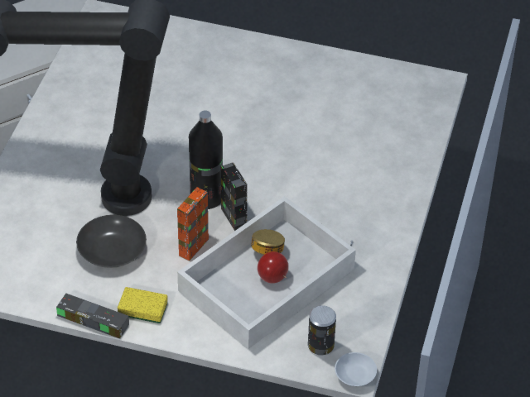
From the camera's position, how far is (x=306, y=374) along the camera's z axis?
4003 millimetres

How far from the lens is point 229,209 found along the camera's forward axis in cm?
430.0

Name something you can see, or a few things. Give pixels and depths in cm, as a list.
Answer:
- sponge (142, 304): 410.6 cm
- bowl (355, 369): 401.1 cm

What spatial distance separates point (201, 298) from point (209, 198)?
1.146 ft

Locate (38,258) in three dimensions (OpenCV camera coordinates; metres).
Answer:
(-0.588, 0.156, 4.247)

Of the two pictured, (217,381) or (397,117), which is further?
(217,381)

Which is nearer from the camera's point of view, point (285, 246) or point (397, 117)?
point (285, 246)

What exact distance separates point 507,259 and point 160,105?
1.390m

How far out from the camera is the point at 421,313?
520.5 centimetres

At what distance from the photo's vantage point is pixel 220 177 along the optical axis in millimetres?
4315

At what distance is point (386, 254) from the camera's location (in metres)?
4.272

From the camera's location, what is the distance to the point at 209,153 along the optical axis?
4218mm

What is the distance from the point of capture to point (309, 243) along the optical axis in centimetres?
429.0

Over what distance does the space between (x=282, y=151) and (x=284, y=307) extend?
606 millimetres

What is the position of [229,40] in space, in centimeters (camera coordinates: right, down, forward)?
(-10.4, -46.9, 483.7)

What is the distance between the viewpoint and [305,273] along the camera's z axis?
422.0cm

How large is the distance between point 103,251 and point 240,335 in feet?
1.526
